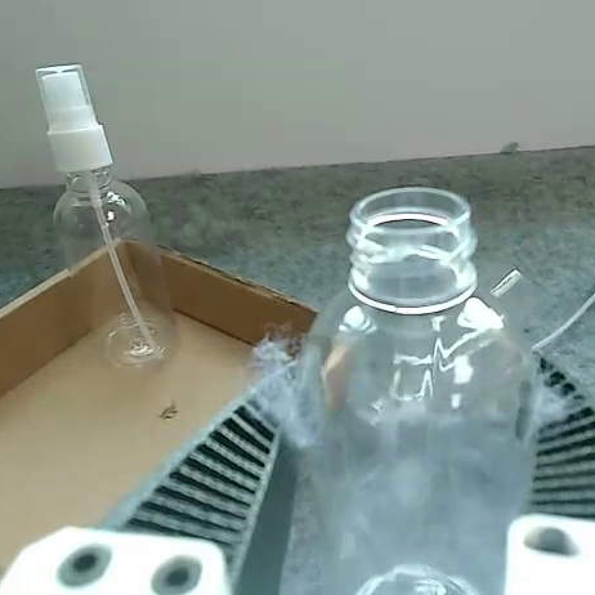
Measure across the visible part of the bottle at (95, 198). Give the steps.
Actual span ≈ 14.8 cm
Edges: (59, 66), (142, 368)
Span in the image = √((142 − 59)² + (368 − 66)²) = 313 px
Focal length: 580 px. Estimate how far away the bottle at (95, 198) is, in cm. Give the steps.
Distance = focal length × actual span / span in the image = 580 × 14.8 / 313 = 27.4 cm
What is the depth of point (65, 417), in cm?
27.7
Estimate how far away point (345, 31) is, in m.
0.42
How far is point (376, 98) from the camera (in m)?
0.45
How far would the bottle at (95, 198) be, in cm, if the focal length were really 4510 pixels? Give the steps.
Distance = focal length × actual span / span in the image = 4510 × 14.8 / 313 = 213.3 cm
